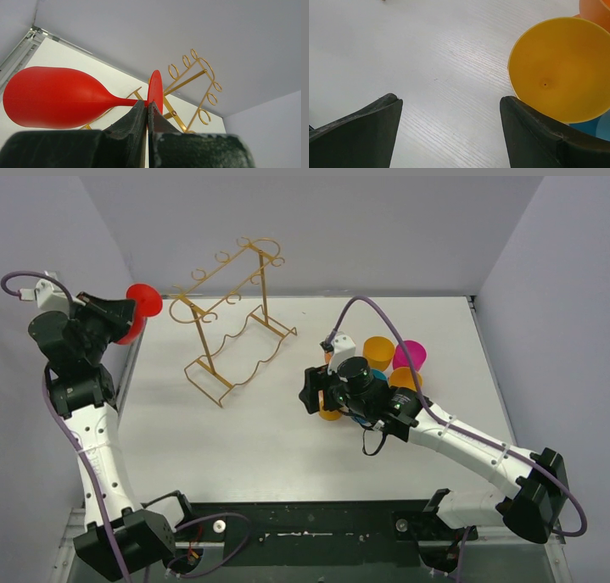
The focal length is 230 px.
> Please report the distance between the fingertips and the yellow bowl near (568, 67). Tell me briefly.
13.3 cm away.
